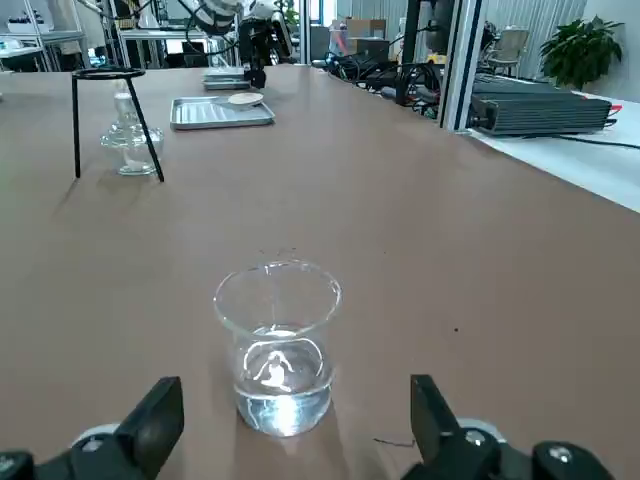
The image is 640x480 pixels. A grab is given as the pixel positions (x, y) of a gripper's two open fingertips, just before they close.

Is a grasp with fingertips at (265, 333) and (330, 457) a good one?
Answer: Yes

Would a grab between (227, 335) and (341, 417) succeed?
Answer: No

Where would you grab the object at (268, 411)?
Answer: [[241, 442], [304, 321]]

